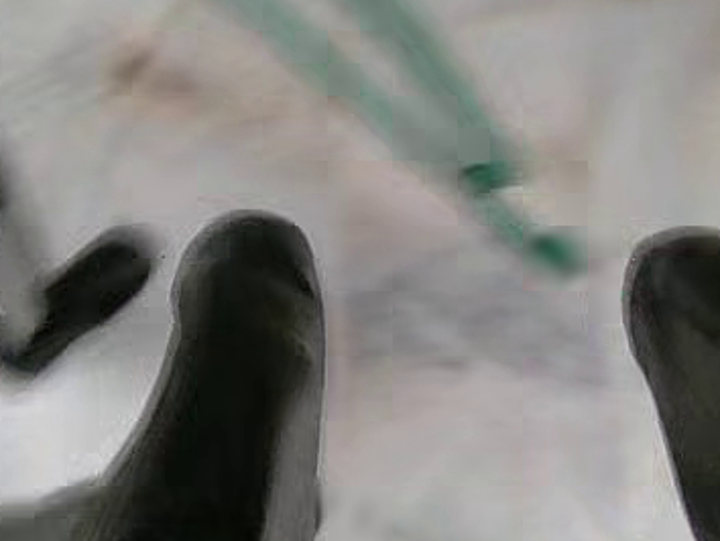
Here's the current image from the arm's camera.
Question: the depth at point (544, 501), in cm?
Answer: About 72.0cm.

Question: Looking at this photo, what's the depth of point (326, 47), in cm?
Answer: Approximately 89.9cm.

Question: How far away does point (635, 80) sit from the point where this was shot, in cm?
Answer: About 86.2cm from the camera.

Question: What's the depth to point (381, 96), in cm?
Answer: Somewhere near 87.3cm.

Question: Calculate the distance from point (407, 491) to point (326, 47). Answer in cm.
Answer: Close to 47.4cm.

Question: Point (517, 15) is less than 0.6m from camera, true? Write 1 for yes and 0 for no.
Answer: 0

